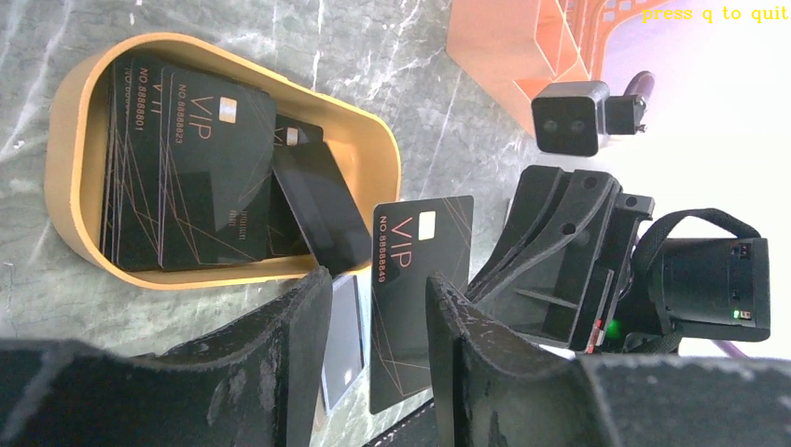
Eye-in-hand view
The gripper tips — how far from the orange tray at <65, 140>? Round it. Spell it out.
five inches
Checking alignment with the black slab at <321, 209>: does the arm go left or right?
left
